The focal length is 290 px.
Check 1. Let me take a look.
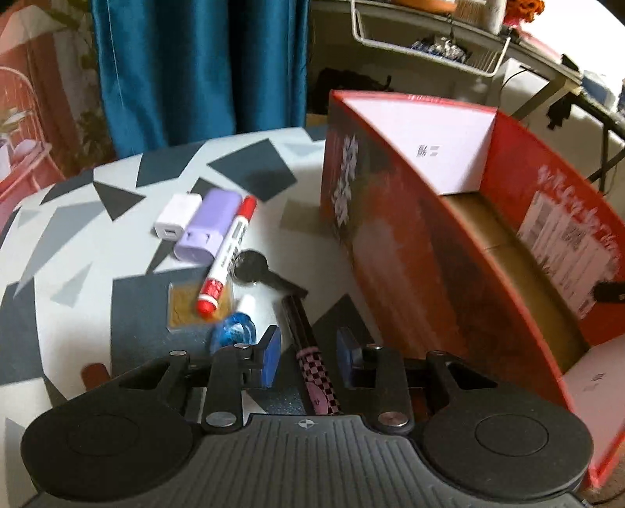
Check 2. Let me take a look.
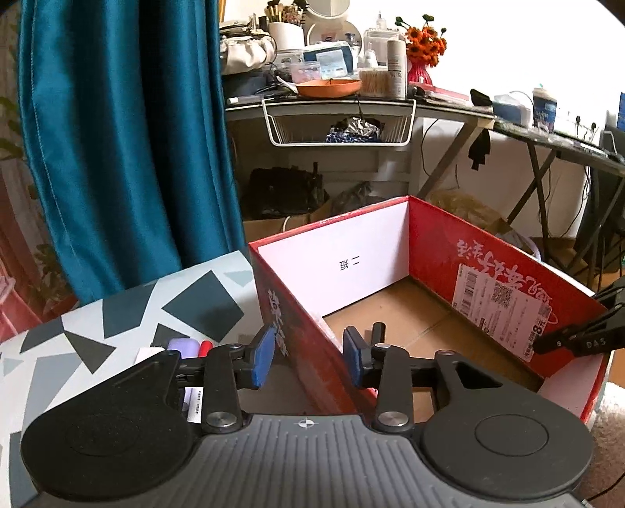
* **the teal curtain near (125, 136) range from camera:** 33 centimeters
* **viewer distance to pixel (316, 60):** 74 centimeters
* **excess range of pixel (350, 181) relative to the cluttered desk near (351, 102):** 67 centimeters
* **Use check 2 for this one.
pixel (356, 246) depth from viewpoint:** 35 centimeters
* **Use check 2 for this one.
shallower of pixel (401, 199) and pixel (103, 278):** pixel (401, 199)
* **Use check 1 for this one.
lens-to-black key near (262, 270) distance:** 25 centimeters
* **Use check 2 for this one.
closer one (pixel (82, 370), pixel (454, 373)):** pixel (454, 373)
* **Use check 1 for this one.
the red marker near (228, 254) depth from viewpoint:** 25 centimeters
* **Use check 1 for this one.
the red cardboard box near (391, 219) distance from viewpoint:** 17 centimeters
